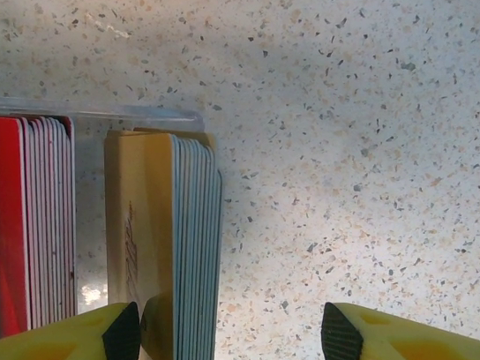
To line the hand up with the credit cards at [194, 242], how far left or right, and how far up or down in centimeters? Format: JSON Count right and up as positive.
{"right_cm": -1, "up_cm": 3}
